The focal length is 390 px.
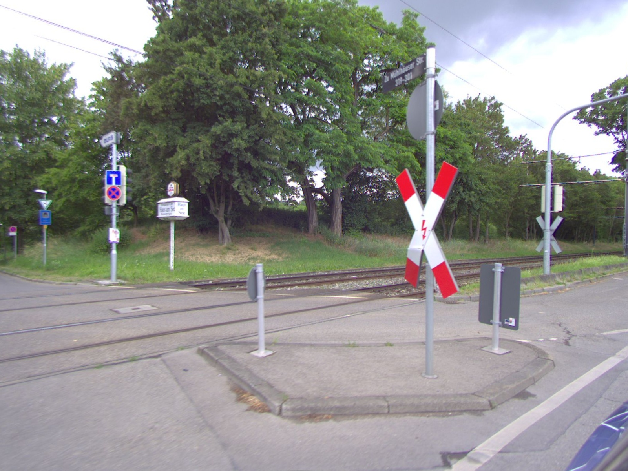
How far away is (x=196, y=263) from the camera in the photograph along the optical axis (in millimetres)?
16310

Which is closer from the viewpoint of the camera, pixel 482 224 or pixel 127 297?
pixel 127 297

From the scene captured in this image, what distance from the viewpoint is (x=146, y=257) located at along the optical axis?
19288 mm

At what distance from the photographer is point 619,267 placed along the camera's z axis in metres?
19.0

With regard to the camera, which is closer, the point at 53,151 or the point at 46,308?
the point at 46,308

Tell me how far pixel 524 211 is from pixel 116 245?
45.7 meters

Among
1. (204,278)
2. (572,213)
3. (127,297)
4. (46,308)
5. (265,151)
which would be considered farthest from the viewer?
(572,213)

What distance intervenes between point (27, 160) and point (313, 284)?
96.2 ft

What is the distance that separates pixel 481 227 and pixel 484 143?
792 centimetres

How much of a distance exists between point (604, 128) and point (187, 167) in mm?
33750

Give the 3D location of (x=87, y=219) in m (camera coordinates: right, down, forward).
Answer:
(-15.44, -1.03, 26.03)

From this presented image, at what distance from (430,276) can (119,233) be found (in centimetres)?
1788

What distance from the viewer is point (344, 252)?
913 inches

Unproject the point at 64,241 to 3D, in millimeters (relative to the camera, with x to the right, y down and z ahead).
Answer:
(-19969, 484, 30577)

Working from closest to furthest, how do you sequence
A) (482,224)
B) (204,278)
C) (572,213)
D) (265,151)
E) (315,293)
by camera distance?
(315,293), (204,278), (265,151), (482,224), (572,213)

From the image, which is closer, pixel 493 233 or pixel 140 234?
pixel 140 234

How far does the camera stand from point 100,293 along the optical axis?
9421 mm

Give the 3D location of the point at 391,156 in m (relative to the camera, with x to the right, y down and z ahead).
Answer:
(4.91, -4.85, 24.74)

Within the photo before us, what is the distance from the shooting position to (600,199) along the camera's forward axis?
221ft

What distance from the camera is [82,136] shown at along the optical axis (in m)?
24.7

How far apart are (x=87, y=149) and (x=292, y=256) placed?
17.4m

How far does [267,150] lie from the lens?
1854cm

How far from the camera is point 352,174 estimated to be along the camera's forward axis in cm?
2708
